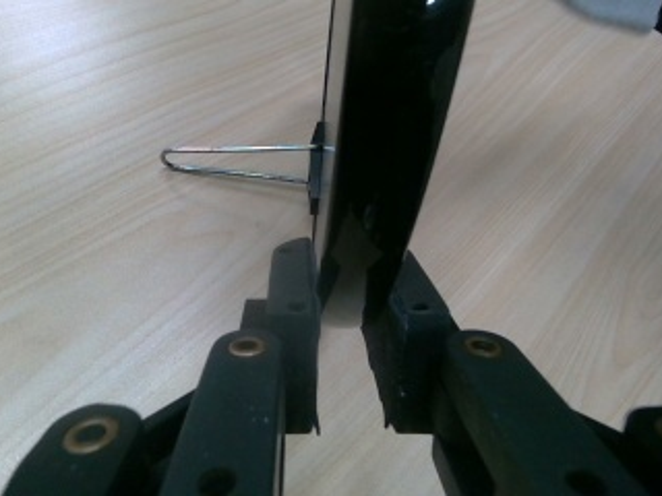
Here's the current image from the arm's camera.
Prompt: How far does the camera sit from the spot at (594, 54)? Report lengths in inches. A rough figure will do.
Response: Somewhere near 15 inches.

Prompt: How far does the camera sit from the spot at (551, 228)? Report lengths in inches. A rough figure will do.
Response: Somewhere near 10 inches.

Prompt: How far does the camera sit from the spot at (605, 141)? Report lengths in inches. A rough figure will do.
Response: Somewhere near 12 inches.

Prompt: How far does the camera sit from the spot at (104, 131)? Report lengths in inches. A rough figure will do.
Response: Somewhere near 8 inches.

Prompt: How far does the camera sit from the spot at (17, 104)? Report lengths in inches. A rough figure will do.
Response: Somewhere near 8 inches.

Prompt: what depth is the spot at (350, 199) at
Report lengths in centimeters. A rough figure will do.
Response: The camera is 7 centimeters from the spot at (350, 199).

